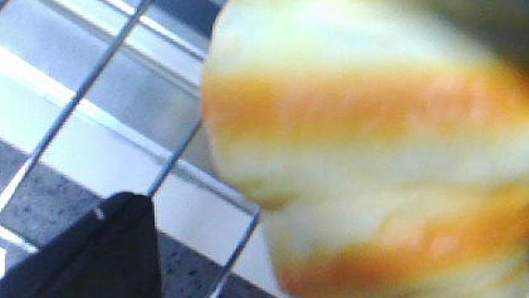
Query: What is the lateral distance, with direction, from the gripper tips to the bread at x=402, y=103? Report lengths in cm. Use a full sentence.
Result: The horizontal offset in the image from the tool tip to the bread at x=402, y=103 is 0.7 cm to the right.
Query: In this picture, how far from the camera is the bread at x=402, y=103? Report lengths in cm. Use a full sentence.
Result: From the lens, the bread at x=402, y=103 is about 9.9 cm away.
